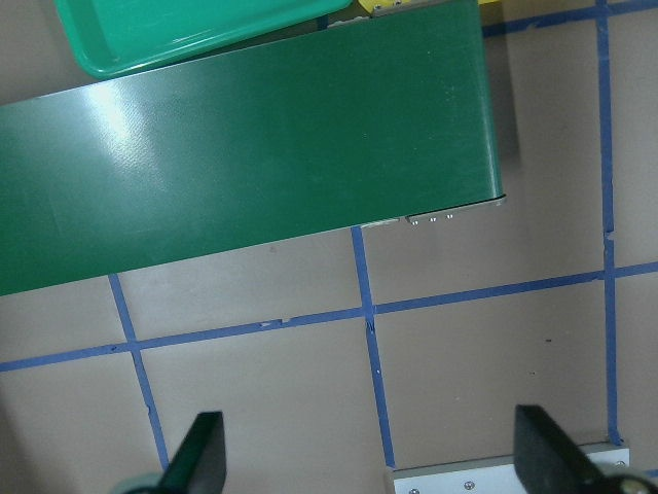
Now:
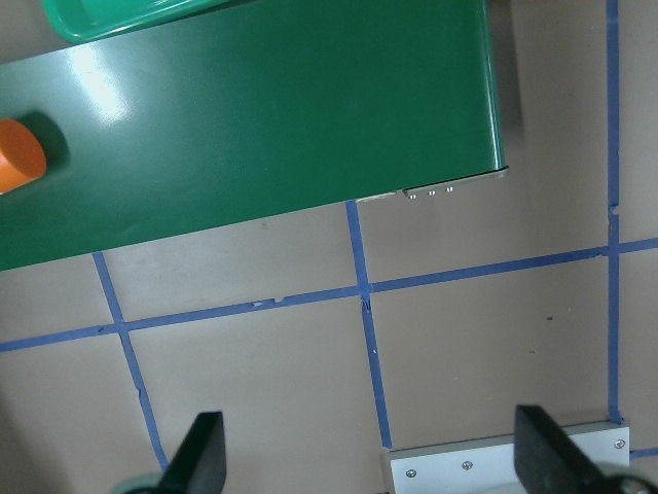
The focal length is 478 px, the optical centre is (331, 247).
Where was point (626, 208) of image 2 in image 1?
[620, 234]
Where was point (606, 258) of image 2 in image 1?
[602, 282]
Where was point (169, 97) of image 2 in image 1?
[186, 129]
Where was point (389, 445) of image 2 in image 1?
[392, 464]
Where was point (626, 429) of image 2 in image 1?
[626, 451]
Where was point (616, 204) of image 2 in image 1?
[611, 230]
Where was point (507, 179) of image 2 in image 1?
[504, 207]
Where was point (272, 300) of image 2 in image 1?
[280, 320]
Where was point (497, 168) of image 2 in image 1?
[494, 196]
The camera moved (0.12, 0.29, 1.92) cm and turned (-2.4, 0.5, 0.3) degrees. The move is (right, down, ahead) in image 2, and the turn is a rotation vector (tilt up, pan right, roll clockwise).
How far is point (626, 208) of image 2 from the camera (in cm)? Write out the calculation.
Match in image 1: (620, 234)
Lens distortion: small
Without the rotation = (620, 234) rotated by (2.4, -0.5, -0.3) degrees = (615, 213)
Disparity in x = 615 - 626 = -11 px
Pixels from centre = 615 - 331 = 284 px
Depth = (focal length * move right - pixels from centre * move ahead) / disparity = (478 * 0.12 - 284 * 1.92) / (-11) = (57.36 - 545.28) / (-11) = -487.92 / (-11) = 44.4 cm
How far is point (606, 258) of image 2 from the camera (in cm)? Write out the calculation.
Match in image 1: (602, 282)
Lens distortion: small
Without the rotation = (602, 282) rotated by (2.4, -0.5, -0.3) degrees = (596, 260)
Disparity in x = 596 - 606 = -10 px
Pixels from centre = 596 - 331 = 265 px
Depth = (focal length * move right - pixels from centre * move ahead) / disparity = (478 * 0.12 - 265 * 1.92) / (-10) = (57.36 - 508.8) / (-10) = -451.44 / (-10) = 45.1 cm
